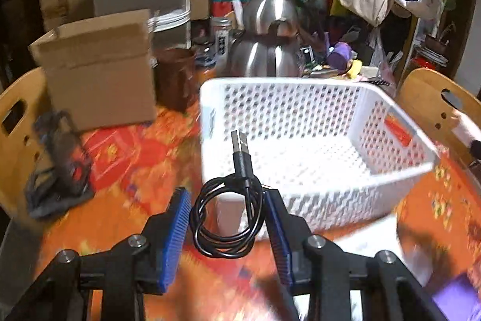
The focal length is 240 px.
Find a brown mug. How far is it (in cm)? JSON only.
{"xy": [176, 82], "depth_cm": 46.5}
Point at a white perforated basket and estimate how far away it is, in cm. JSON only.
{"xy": [341, 153], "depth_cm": 39.9}
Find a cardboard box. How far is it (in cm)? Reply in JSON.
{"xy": [95, 62], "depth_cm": 35.7}
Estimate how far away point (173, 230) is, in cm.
8.3
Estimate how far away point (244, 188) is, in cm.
12.4
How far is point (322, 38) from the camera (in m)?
0.446
